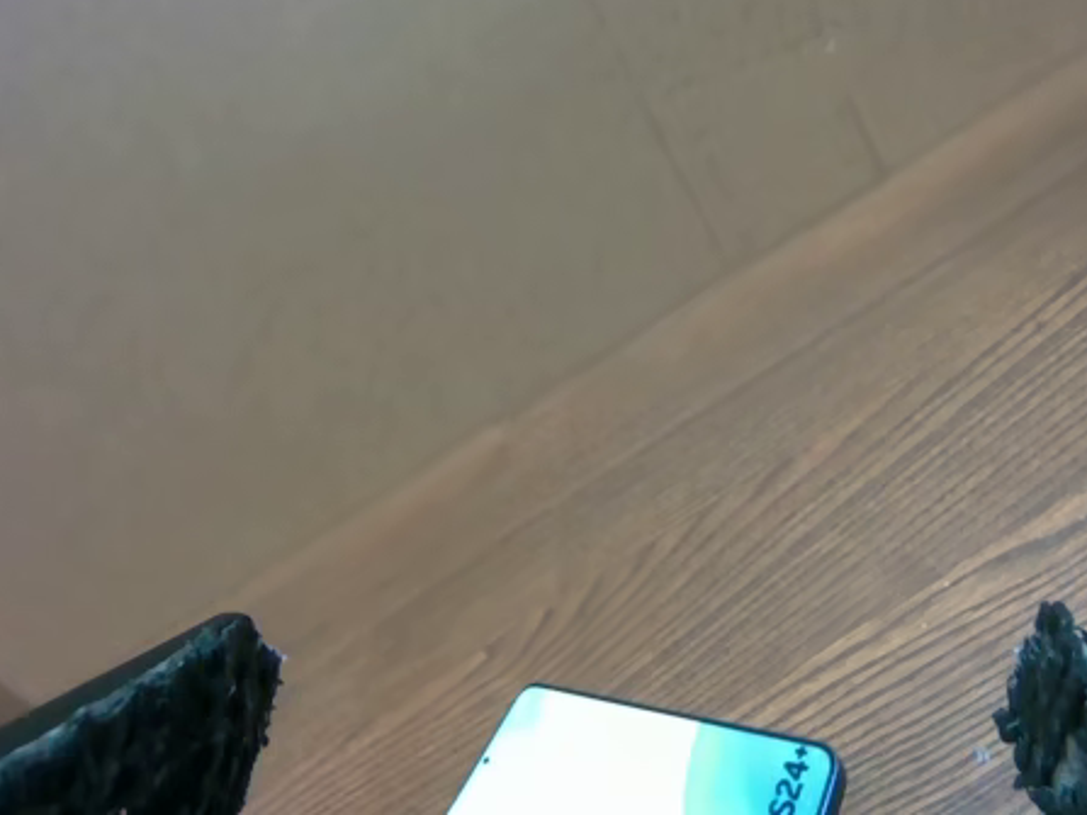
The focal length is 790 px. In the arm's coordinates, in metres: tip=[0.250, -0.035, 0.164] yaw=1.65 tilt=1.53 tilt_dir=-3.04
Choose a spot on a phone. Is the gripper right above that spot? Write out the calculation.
Phone: pixel (589, 755)
Spot straight below the gripper: below the picture
Offset right in the picture ≈ -0.115 m
Offset up in the picture ≈ 0.131 m
Picture right, in the arm's axes = (cos(yaw), sin(yaw)) = (cos(1.65), sin(1.65)) = (-0.079, 0.997)
Picture up, in the arm's axes = (-sin(yaw), cos(yaw)) = (-0.997, -0.079)
Move = offset right * picture right + offset up * picture up = -0.115 * (-0.079, 0.997) + 0.131 * (-0.997, -0.079) = (-0.122, -0.125) m
Target = tip + move = (0.250, -0.035) + (-0.122, -0.125) = (0.128, -0.160) m
Distance to move = sqrt((-0.122)^2 + (-0.125)^2) = 0.175 m
Lined up (within 0.02 m)? 0.175 >= 0.02, so no
